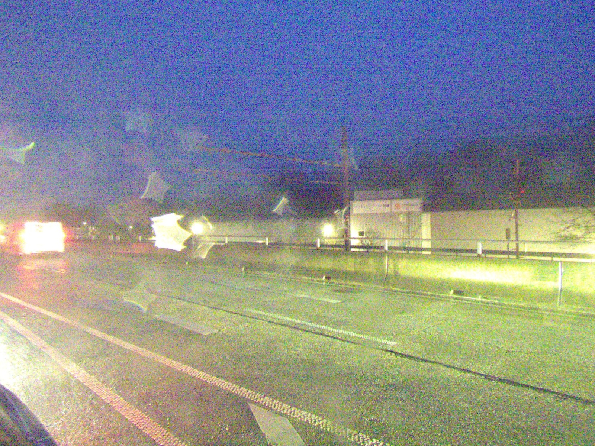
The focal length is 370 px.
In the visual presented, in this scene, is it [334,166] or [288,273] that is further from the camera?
[334,166]

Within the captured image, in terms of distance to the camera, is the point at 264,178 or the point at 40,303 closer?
the point at 40,303

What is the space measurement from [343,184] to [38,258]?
815 inches

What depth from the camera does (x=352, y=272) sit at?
952cm

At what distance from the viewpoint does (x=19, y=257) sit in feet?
61.8

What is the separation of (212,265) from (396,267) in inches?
291

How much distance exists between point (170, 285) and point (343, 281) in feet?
14.9

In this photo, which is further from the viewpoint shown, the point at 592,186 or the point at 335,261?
the point at 592,186

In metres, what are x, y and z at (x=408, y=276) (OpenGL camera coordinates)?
(2.56, -1.19, -8.49)

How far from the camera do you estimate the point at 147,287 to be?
9660 millimetres

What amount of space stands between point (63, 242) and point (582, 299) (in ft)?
70.7

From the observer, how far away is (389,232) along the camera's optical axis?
50084 mm

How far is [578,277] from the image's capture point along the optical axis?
6.28 metres

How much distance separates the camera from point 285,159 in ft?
81.8

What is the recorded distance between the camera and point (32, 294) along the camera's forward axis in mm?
8840

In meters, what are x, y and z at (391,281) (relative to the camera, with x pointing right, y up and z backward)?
(2.21, -1.33, -8.65)

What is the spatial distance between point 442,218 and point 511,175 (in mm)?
29889

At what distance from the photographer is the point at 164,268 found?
1441 cm

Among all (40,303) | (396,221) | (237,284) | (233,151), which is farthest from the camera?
(396,221)

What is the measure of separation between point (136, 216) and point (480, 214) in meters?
57.4

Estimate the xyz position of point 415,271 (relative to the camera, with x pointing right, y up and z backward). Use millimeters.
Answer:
(2696, -1079, -8390)

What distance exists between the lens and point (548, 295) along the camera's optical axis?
653 cm

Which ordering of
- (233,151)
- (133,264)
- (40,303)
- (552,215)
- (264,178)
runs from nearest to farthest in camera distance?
(40,303) → (133,264) → (233,151) → (264,178) → (552,215)
